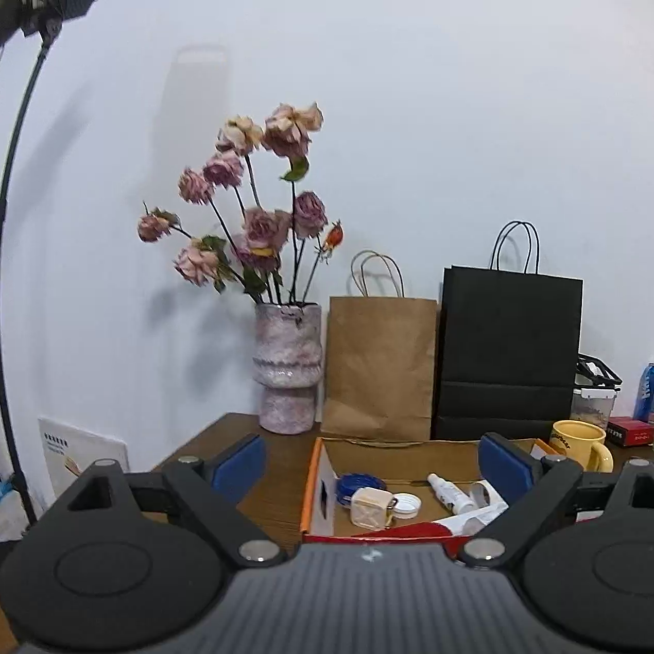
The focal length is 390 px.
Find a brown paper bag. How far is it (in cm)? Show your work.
Pixel: (379, 340)
Edge pixels: (326, 343), (434, 349)
Size in the image = √((434 − 326)² + (349 − 343)²) = 108 px
Physical size ≈ 20.2 cm
Distance = focal length × physical size / size in the image = 390 × 20.2 / 108 = 72.9 cm
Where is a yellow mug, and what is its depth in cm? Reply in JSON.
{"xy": [580, 440], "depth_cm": 51.6}
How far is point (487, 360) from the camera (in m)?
0.64
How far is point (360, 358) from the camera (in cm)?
70.7
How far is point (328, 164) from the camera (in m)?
0.72
